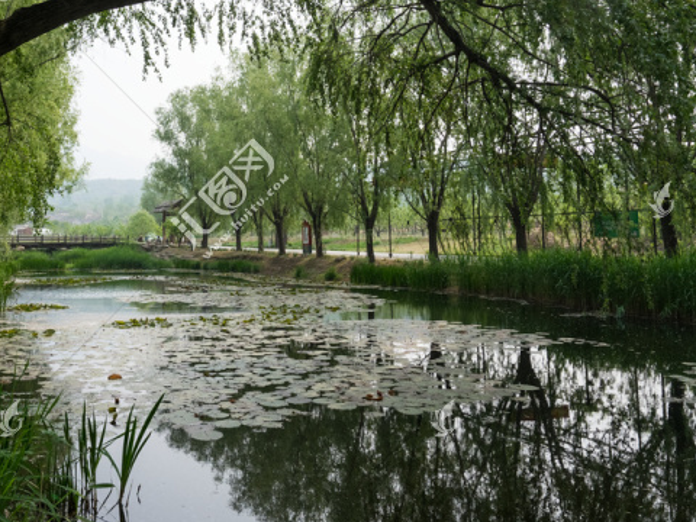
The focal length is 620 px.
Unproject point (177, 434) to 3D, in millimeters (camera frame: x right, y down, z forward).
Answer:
(-1324, 1324, 4729)

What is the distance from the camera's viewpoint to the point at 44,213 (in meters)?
8.55

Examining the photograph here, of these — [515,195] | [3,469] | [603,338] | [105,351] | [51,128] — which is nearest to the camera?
[3,469]

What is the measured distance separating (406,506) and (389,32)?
5.99 metres

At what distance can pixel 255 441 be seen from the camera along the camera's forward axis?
14.9ft

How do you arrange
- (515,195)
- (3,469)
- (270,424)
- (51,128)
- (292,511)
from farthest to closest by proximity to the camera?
(51,128), (515,195), (270,424), (292,511), (3,469)

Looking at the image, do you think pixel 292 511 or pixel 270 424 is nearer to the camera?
pixel 292 511

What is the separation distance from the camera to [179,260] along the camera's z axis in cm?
3059

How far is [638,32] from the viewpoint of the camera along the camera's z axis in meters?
4.53

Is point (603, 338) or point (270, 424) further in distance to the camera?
point (603, 338)

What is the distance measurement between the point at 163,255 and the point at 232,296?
64.2 ft

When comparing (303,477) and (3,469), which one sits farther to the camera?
(303,477)

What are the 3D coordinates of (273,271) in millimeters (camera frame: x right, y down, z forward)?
(-2922, 384, 23413)

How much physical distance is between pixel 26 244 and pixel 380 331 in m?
39.2

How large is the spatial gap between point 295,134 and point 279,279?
16.7 ft

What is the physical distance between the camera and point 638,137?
5.33 meters

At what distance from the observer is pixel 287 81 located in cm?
2086

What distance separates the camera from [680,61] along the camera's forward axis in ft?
16.1

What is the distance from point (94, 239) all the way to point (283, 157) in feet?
96.3

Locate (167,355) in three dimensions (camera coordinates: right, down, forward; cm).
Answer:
(-217, 113, 724)

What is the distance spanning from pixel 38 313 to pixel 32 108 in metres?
4.26

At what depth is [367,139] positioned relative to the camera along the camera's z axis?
7.41m

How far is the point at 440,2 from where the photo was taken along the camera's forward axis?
5.61m
